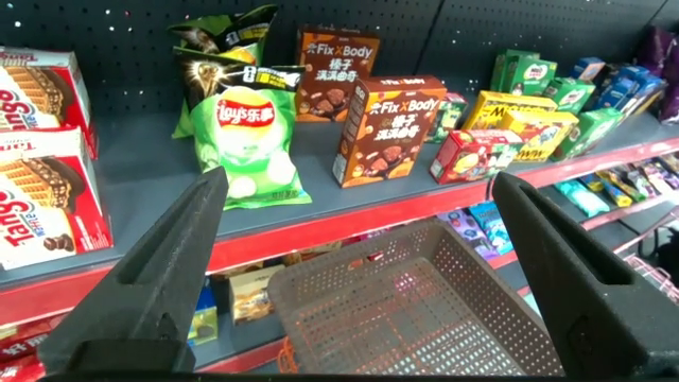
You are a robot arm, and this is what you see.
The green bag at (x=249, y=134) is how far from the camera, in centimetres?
~45.9 cm

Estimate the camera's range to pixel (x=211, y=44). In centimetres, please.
~48.5 cm

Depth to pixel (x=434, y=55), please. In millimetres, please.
~797 mm

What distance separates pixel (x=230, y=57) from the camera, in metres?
~0.489 m

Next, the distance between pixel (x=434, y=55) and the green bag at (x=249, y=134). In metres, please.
~0.533 m

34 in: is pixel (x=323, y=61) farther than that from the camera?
no

